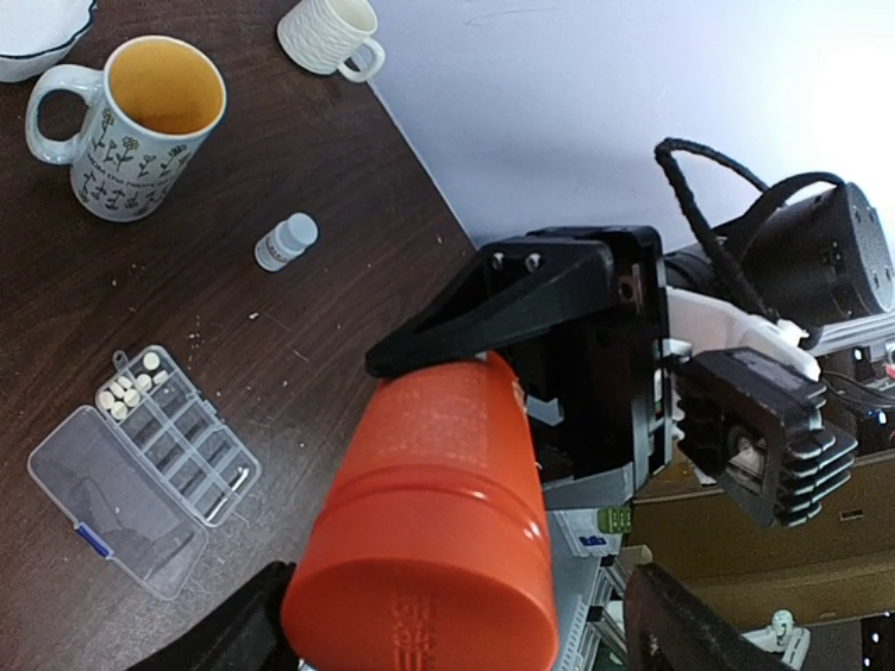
Prompt: First claim: the orange bottle at (424,572) is closer to the camera than the small white bottle at (294,234). Second claim: the small white bottle at (294,234) is closer to the camera than the orange bottle at (424,572). Which should be rejected, the first claim or the second claim?
Response: the second claim

Prompt: First claim: the orange bottle at (424,572) is closer to the camera than the small white bottle at (294,234). Second claim: the small white bottle at (294,234) is closer to the camera than the orange bottle at (424,572). Which should be rejected, the first claim or the second claim?
Response: the second claim

